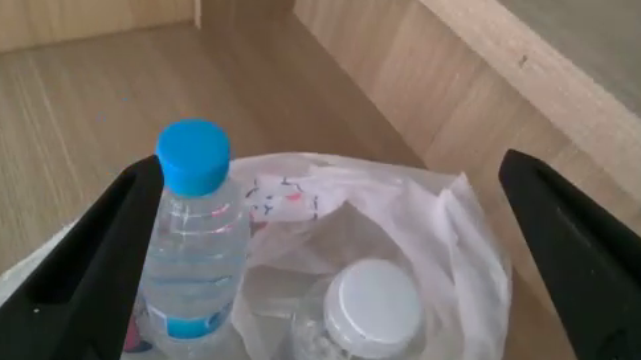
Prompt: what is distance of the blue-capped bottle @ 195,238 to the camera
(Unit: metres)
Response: 0.187 m

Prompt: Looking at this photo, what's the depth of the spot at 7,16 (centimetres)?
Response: 41.2 cm

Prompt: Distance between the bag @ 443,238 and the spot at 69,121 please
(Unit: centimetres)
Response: 36.3 cm

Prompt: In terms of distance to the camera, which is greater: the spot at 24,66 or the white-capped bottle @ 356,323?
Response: the spot at 24,66

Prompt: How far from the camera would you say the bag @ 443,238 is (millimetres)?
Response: 260 mm

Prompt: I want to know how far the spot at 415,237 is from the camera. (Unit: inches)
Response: 10.4 in

